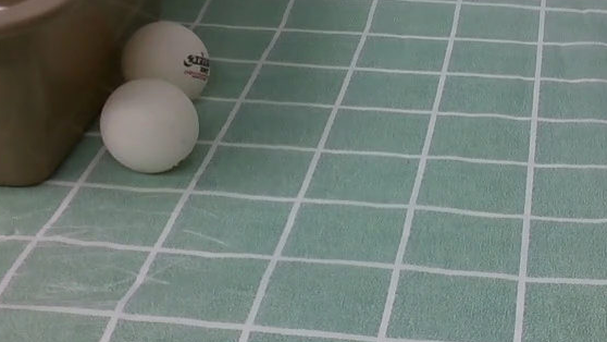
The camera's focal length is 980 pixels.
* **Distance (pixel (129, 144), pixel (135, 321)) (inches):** 4
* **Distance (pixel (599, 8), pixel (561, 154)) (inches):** 6
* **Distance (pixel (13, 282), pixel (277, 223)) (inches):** 4
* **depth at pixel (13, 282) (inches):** 15
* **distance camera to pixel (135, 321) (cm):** 35
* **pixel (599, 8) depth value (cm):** 54
